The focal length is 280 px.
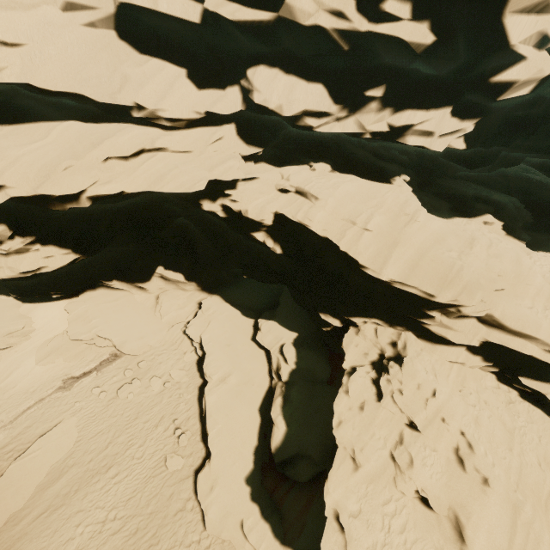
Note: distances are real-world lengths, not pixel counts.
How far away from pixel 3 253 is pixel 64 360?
29.6 ft

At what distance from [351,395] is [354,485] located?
9.59ft

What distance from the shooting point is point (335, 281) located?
13.3 metres

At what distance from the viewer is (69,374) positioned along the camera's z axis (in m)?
17.4

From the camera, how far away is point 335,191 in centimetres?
1129

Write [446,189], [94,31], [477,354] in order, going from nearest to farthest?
[94,31], [477,354], [446,189]

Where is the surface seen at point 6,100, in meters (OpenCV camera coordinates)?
(-9.44, -6.12, 9.66)

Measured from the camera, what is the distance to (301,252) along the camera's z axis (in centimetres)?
1287

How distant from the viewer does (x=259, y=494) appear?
11391mm

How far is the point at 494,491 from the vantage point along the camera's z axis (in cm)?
805

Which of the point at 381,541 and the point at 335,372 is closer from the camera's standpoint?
the point at 381,541

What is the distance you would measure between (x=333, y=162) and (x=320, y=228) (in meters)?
3.95

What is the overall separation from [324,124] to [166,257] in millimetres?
14177

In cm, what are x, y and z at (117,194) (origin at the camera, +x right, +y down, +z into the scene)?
(-558, -284, 973)

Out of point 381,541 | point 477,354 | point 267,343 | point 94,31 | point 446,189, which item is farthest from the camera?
point 267,343

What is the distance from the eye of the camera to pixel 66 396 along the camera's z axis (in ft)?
53.5

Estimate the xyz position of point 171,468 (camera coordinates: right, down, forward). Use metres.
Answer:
(-4.71, 8.82, 12.52)

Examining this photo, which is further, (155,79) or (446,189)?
(446,189)

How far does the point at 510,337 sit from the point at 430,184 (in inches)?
331

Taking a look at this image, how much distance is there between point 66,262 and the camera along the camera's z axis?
13664mm

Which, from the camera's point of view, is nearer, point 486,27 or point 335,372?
point 486,27

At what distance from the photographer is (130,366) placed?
57.7 ft

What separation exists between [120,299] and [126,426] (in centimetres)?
989
